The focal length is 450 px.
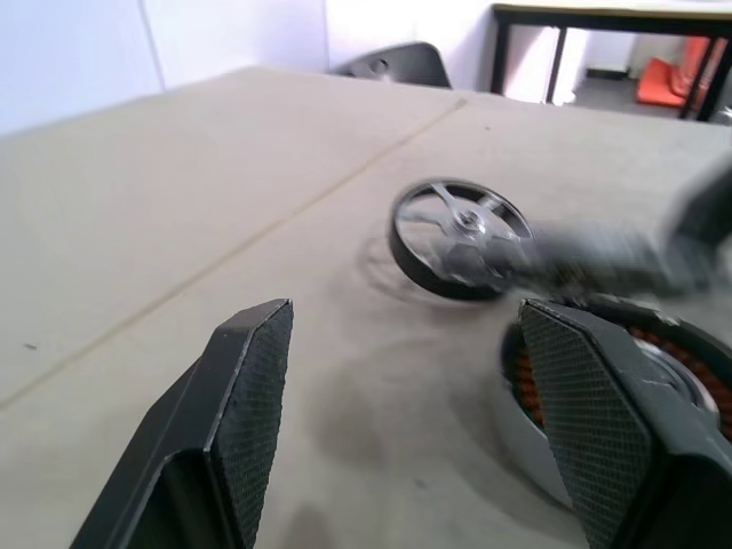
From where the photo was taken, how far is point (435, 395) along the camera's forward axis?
0.569ft

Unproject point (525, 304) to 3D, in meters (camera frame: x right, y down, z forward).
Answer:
(0.036, 0.006, 0.102)

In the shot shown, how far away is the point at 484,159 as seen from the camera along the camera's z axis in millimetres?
382

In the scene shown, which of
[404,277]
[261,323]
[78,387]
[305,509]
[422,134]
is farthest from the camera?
[422,134]

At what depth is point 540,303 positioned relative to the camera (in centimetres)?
9.6

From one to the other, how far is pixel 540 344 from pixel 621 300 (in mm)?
88

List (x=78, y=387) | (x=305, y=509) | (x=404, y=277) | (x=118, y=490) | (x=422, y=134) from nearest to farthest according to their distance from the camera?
1. (x=118, y=490)
2. (x=305, y=509)
3. (x=78, y=387)
4. (x=404, y=277)
5. (x=422, y=134)

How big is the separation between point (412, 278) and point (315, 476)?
10.9 cm

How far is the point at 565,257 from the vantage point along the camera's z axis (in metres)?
0.166

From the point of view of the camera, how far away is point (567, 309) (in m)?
0.090

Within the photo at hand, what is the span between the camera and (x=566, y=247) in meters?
0.168

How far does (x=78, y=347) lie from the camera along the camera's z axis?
19.8cm

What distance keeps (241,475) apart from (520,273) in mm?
142

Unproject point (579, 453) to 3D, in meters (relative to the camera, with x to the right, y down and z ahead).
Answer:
(0.036, 0.030, 0.075)

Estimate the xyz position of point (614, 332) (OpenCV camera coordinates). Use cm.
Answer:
(4.3, 0.9, 7.6)

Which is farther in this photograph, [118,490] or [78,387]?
[78,387]

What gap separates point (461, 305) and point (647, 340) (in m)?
0.081

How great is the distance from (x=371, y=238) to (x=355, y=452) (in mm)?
143

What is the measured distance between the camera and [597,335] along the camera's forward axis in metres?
0.076

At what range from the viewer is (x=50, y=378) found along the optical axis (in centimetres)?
18.2

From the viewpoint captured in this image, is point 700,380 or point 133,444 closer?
point 133,444

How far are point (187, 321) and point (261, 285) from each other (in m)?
0.041

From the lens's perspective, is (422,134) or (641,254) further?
(422,134)
